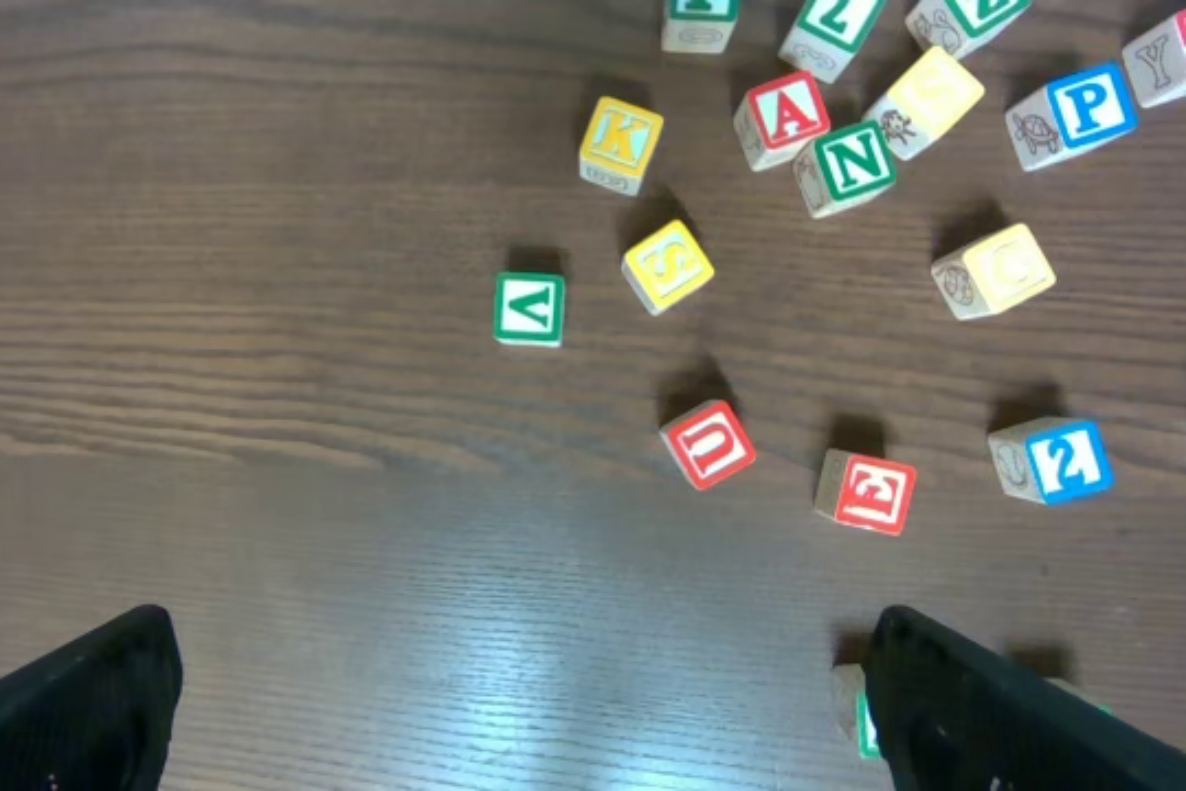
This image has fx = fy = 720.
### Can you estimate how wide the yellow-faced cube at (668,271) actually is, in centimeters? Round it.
~3 cm.

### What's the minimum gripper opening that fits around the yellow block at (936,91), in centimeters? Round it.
~3 cm.

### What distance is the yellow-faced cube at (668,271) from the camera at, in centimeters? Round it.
~32 cm.

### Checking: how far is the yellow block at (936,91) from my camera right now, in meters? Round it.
~0.30 m.

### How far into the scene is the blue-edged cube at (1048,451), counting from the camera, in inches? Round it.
~12 in.

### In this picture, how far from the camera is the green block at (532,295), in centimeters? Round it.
~32 cm.

